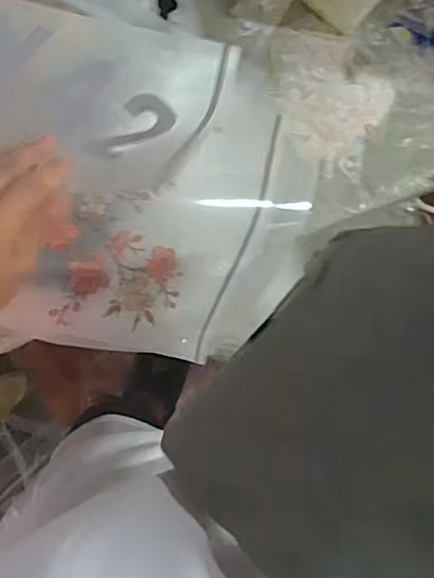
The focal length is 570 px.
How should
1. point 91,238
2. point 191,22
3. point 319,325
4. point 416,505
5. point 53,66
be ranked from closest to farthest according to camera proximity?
point 416,505 < point 319,325 < point 53,66 < point 91,238 < point 191,22

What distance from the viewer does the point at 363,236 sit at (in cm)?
43.0

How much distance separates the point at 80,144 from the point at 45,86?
61 mm

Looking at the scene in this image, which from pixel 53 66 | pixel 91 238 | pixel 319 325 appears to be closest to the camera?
pixel 319 325

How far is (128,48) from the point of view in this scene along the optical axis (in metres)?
0.474

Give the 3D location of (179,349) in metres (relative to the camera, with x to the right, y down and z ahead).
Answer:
(-0.040, 0.062, 0.597)

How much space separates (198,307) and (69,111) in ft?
0.770

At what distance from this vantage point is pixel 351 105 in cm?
60.4

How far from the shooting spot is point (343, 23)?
0.583 meters

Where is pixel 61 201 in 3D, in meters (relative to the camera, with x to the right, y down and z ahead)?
(-0.138, -0.078, 0.500)

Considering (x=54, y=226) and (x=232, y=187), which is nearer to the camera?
(x=54, y=226)

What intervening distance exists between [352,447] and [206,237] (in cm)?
31.2

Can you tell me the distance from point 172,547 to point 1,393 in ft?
3.225

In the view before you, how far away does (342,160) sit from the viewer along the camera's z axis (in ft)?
1.970

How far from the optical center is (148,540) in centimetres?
31.6

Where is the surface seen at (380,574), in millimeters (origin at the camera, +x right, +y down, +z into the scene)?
(73, 128, 269)

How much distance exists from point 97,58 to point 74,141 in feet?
0.254

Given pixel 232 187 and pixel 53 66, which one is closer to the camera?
pixel 53 66

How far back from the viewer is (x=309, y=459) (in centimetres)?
30.0

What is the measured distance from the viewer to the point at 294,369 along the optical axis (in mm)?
337

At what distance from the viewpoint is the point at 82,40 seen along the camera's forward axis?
18.39 inches

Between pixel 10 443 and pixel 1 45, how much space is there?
3.411ft

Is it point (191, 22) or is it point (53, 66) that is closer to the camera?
point (53, 66)
